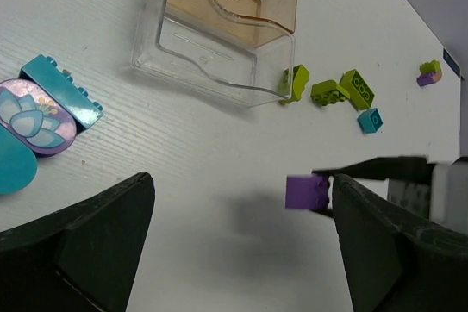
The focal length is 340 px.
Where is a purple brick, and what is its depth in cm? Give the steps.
Position in the image: (307, 191)
Endpoints: (307, 176), (307, 209)
Size in the image = 209 - 176 = 33 px
Real size ≈ 3.1 cm
Depth = focal length * real size / size in the image = 340 * 3.1 / 33 = 31.9 cm
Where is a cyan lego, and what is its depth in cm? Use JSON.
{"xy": [40, 70], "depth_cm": 25.5}
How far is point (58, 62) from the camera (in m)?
0.292
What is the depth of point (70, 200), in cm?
28.6
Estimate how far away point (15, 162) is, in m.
0.239
